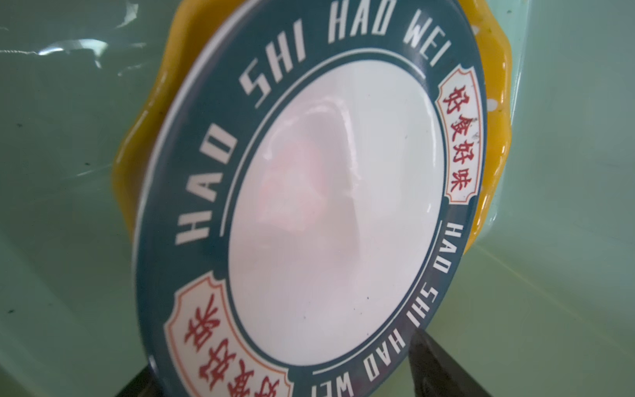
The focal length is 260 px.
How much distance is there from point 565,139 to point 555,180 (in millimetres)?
26

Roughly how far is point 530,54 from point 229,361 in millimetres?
220

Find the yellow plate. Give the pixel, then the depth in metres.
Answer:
(492, 51), 0.129 metres

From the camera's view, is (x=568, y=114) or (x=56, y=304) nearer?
(x=56, y=304)

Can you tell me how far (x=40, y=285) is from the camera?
0.102m

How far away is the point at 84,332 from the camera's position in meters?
0.117

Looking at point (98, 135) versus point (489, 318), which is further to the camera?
point (489, 318)

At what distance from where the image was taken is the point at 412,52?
0.315 ft

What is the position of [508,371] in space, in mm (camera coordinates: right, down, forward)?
(107, 91, 156)

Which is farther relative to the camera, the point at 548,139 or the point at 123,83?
the point at 548,139

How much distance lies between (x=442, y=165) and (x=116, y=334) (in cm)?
17.8

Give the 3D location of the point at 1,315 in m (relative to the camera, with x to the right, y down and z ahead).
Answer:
(-0.129, 0.044, 0.100)

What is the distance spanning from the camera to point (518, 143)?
191mm

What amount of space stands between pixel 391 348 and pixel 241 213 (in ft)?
0.367

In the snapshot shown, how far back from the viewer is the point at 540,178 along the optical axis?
187mm

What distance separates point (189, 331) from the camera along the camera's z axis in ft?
0.212

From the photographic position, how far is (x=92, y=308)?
115mm

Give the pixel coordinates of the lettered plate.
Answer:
(331, 221)

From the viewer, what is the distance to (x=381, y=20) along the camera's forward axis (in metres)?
0.081
